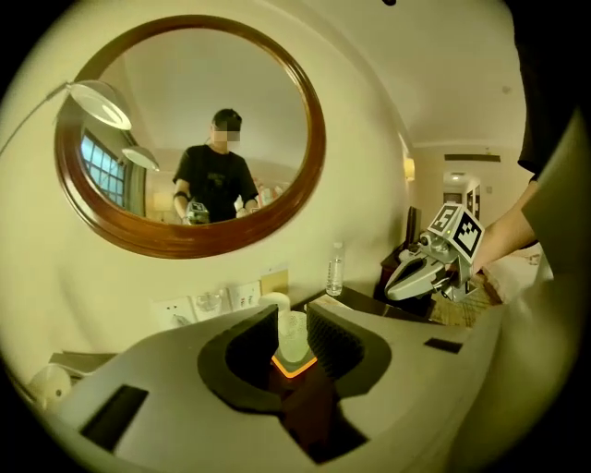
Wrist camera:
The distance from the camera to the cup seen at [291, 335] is 12.5in.
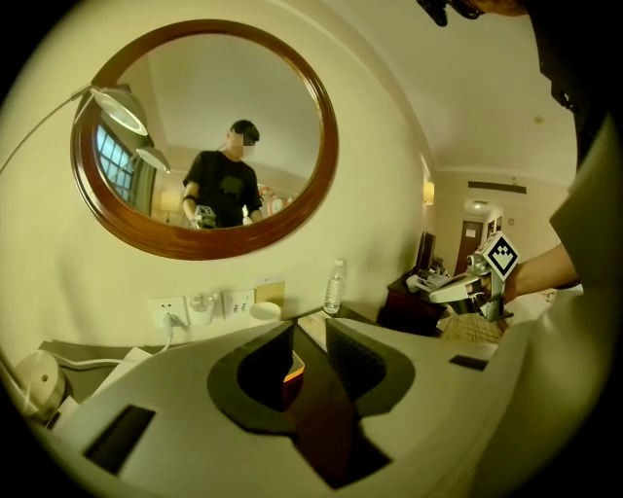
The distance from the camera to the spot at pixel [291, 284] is 19.5in.
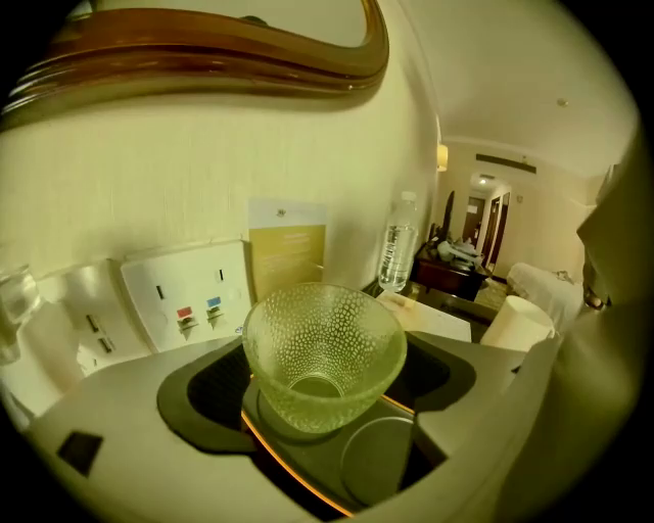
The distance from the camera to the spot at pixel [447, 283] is 34.7in.
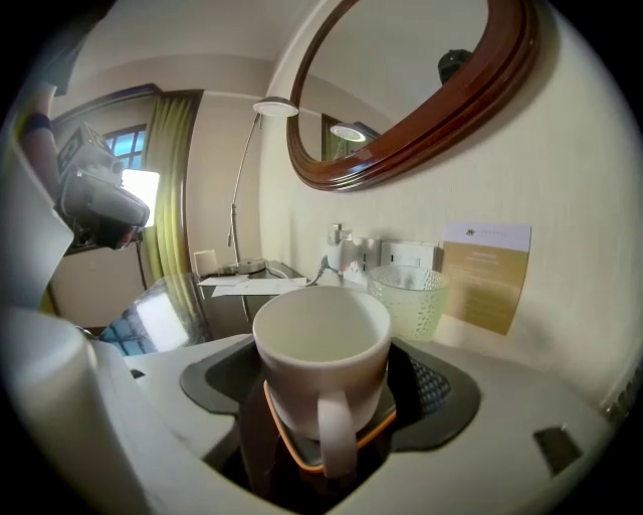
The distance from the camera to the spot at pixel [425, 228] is 7.1in.
